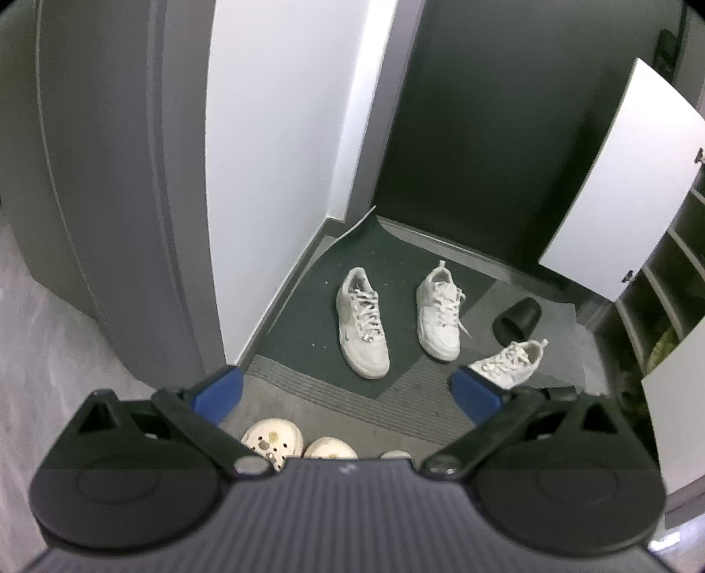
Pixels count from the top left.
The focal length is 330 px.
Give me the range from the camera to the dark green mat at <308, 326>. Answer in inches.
About 31 in.
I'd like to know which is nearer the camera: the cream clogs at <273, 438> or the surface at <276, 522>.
It looks like the surface at <276, 522> is nearer.
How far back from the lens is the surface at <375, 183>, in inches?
It's about 37 in away.
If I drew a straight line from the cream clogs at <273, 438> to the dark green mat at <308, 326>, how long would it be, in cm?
About 33 cm apart.
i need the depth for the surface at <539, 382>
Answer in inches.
Roughly 32 in.
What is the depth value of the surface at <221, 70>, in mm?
Roughly 245 mm.
